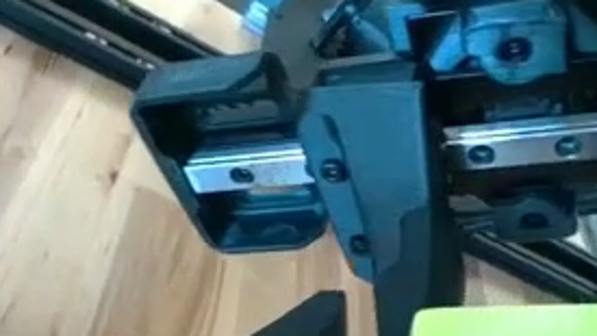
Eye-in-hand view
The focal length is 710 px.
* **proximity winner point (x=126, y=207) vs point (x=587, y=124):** Point (x=587, y=124)
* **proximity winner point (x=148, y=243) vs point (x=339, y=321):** Point (x=339, y=321)
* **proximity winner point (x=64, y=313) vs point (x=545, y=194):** Point (x=545, y=194)
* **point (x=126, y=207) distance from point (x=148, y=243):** 29 millimeters
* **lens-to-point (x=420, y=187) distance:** 169 millimeters
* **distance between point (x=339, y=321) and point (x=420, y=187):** 78 millimeters
